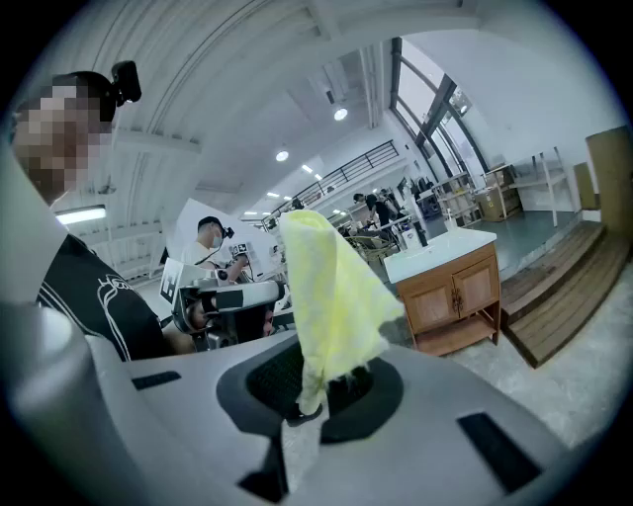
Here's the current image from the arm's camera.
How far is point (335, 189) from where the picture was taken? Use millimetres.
Approx. 6511 millimeters.

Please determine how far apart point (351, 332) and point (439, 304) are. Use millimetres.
Approx. 890 millimeters.

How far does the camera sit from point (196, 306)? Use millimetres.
Approx. 166 millimeters.

